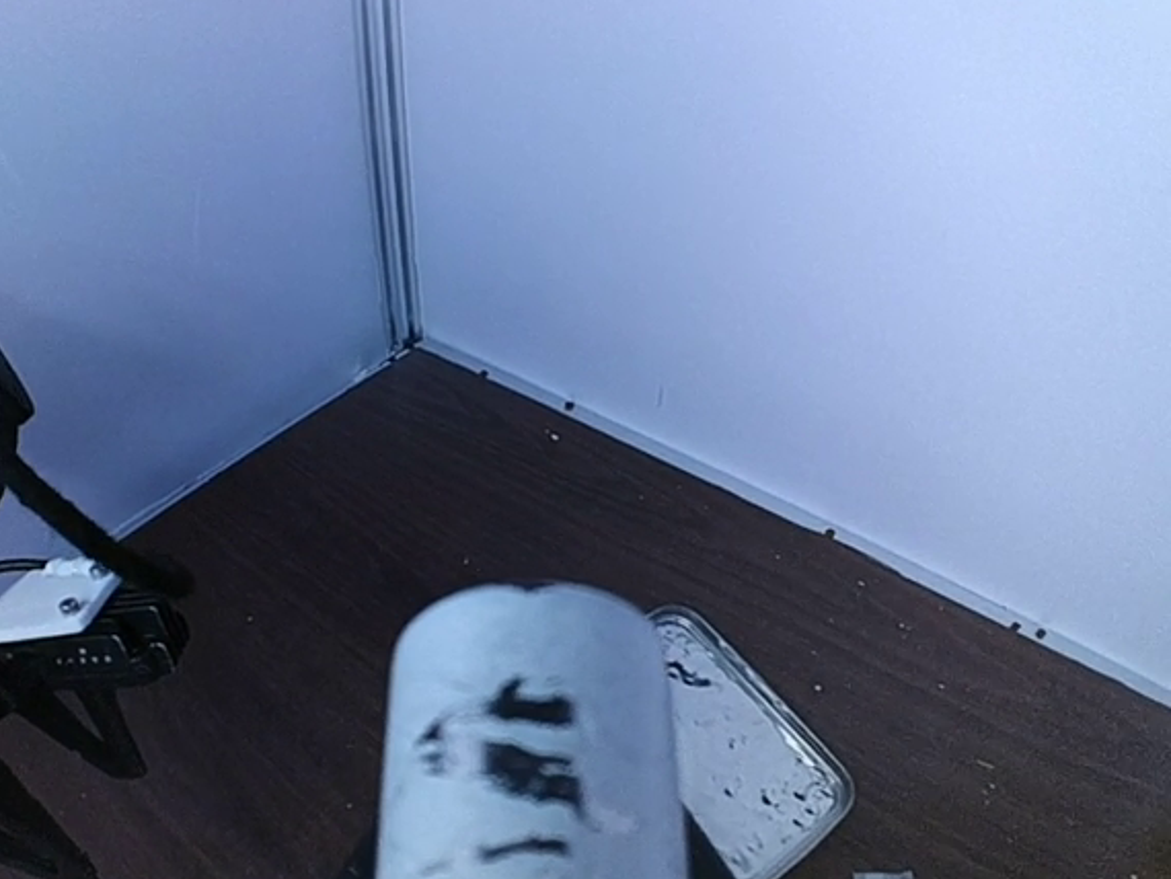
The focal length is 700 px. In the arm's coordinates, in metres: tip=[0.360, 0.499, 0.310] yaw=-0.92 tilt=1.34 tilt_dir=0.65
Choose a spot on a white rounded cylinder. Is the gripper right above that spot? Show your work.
White rounded cylinder: at (529, 781)
Spot straight below the gripper: (535, 805)
Offset right in the image ≈ -0.001 m
Offset up in the image ≈ -0.009 m (measured parallel to the ground, though from here the point appears above the landing spot)
Image right, in the arm's axes = (cos(yaw), sin(yaw)) = (cos(-0.92), sin(-0.92)) = (0.606, -0.796)
Image up, in the arm's axes = (-sin(yaw), cos(yaw)) = (0.796, 0.606)
Move = offset right * image right + offset up * image up = -0.001 * (0.606, -0.796) + (-0.009) * (0.796, 0.606) = (-0.008, -0.005) m
New position = tip + move = (0.360, 0.499) + (-0.008, -0.005) = (0.352, 0.494) m
Distance to move = sqrt((-0.008)^2 + (-0.005)^2) = 0.009 m
Lined up (within 0.02 m)? 0.009 < 0.02, so yes
